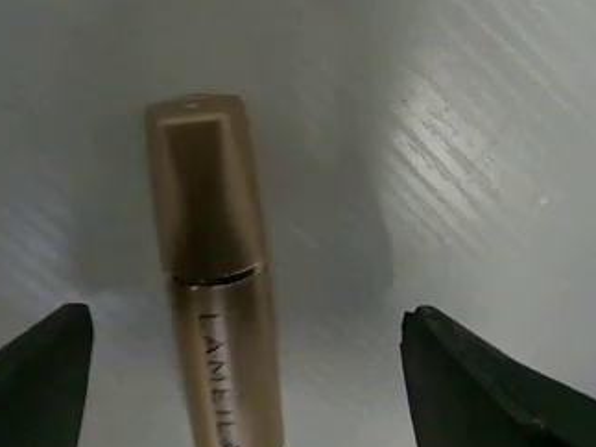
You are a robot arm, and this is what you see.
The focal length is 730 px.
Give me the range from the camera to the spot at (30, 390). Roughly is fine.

The spot at (30, 390) sits 0.10 m from the camera.

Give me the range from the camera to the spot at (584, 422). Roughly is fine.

The spot at (584, 422) sits 0.09 m from the camera.

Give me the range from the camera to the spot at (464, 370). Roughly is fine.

The spot at (464, 370) sits 0.11 m from the camera.

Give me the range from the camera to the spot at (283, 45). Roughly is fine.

The spot at (283, 45) sits 0.14 m from the camera.

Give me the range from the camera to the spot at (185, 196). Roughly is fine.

The spot at (185, 196) sits 0.13 m from the camera.

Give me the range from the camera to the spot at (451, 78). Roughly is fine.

The spot at (451, 78) sits 0.15 m from the camera.

